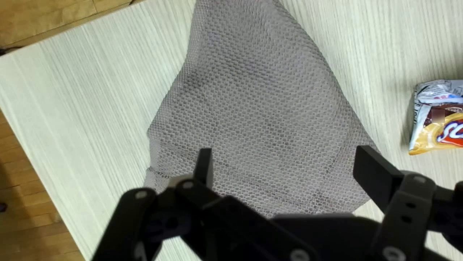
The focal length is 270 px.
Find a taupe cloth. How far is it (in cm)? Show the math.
Pixel: (256, 105)
Edge pixels: (164, 98), (356, 116)
Apparent size = √((356 − 164)² + (116 − 98)²) = 193 px
Real size ≈ 23.6 cm
Distance from the camera = focal length × real size ÷ apparent size = 270 × 23.6 ÷ 193 = 33.0 cm
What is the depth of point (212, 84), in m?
0.321
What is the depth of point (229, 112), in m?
0.322
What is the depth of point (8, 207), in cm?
127.1
